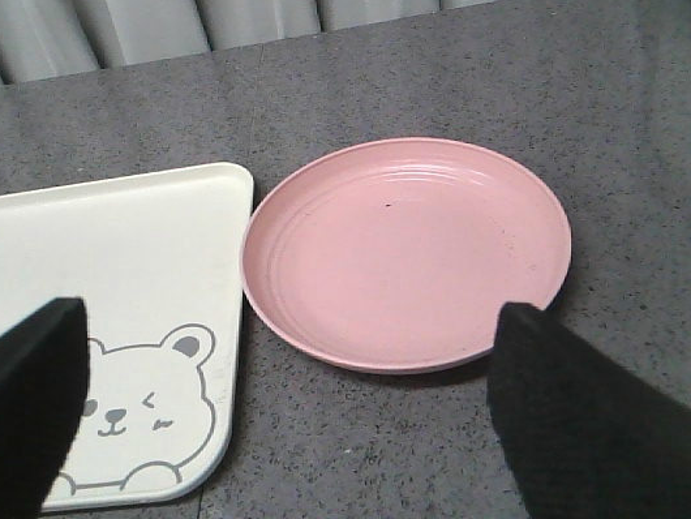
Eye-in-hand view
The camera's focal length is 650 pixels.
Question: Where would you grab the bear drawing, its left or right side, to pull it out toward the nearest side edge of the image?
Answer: Left.

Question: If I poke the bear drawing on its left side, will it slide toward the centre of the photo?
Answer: Yes.

